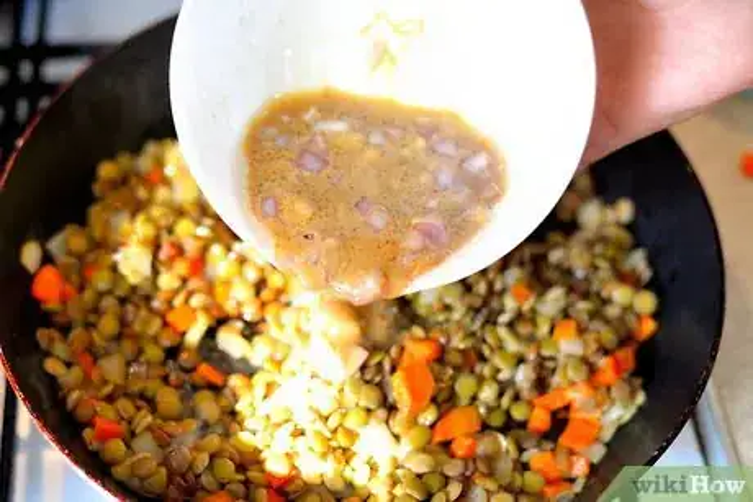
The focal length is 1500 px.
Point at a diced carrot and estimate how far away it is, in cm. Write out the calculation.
Position in the image: (457, 424)
Edges: (432, 435), (480, 414)
Span in pixels = √((480 − 432)² + (435 − 414)²) = 52 px
Physical span ≈ 1.7 cm
Distance = focal length × physical span ÷ span in pixels = 1500 × 1.7 ÷ 52 = 49.0 cm
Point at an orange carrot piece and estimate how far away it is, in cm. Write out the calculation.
Position in the image: (413, 388)
Edges: (411, 412), (416, 363)
Span in pixels = √((416 − 411)² + (412 − 363)²) = 49 px
Physical span ≈ 1.6 cm
Distance = focal length × physical span ÷ span in pixels = 1500 × 1.6 ÷ 49 = 49.0 cm
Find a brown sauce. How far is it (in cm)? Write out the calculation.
Position in the image: (365, 190)
Edges: (251, 177), (496, 200)
Span in pixels = √((496 − 251)² + (200 − 177)²) = 246 px
Physical span ≈ 7.4 cm
Distance = focal length × physical span ÷ span in pixels = 1500 × 7.4 ÷ 246 = 45.1 cm
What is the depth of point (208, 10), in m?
0.428
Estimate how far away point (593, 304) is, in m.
0.502
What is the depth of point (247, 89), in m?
0.450
